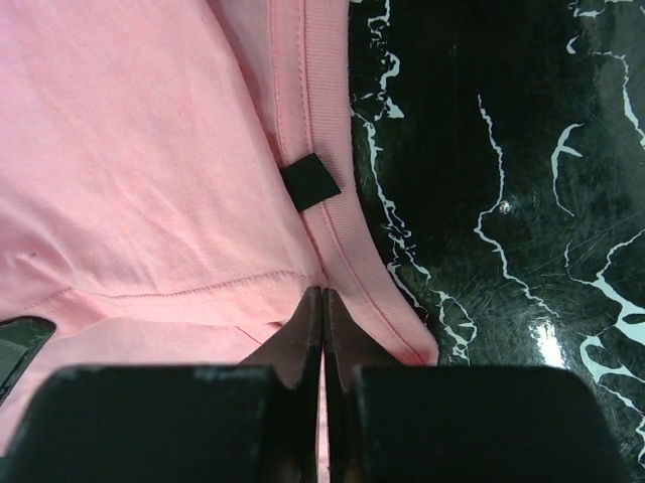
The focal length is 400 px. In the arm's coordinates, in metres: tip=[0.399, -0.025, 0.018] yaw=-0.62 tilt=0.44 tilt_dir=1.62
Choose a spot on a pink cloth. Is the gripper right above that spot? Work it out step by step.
Pink cloth: at (155, 236)
Going straight down, the gripper lands at: (324, 292)
Gap right in the image ≈ -0.067 m
Gap up in the image ≈ 0.017 m
Image right, in the arm's axes = (cos(yaw), sin(yaw)) = (cos(-0.62), sin(-0.62)) = (0.814, -0.581)
Image up, in the arm's axes = (-sin(yaw), cos(yaw)) = (0.581, 0.814)
Move = gap right · image right + gap up · image up = -0.067 · (0.814, -0.581) + 0.017 · (0.581, 0.814) = (-0.045, 0.053) m
Goal = tip + move = (0.399, -0.025) + (-0.045, 0.053) = (0.354, 0.028) m
Length of the move = √((-0.045)² + 0.053²) = 0.070 m
Lined up (within 0.02 m)? 0.070 ≥ 0.02, so no
